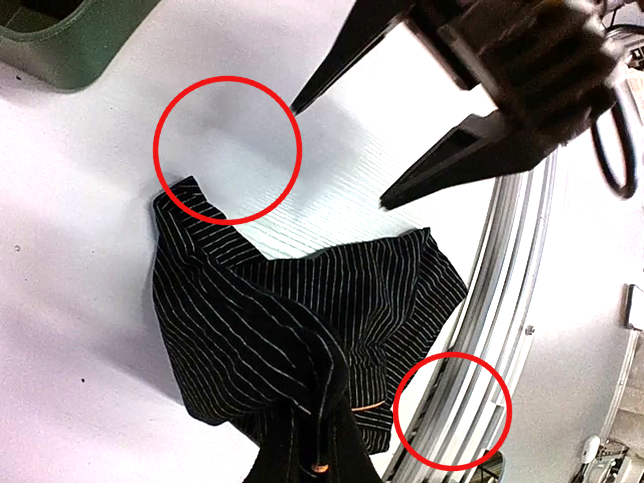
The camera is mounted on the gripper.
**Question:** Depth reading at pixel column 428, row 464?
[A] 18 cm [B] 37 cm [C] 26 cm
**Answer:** C

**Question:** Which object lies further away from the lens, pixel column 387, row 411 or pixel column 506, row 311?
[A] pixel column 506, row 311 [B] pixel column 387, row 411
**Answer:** A

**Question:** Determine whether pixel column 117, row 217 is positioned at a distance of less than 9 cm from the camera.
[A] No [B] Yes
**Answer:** A

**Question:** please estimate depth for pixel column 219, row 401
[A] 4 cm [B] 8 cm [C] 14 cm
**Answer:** C

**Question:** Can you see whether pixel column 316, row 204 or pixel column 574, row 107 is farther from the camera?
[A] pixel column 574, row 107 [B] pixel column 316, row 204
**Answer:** B

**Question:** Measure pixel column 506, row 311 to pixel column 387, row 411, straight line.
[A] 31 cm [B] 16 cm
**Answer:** B

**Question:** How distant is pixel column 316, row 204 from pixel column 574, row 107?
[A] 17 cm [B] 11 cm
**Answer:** A

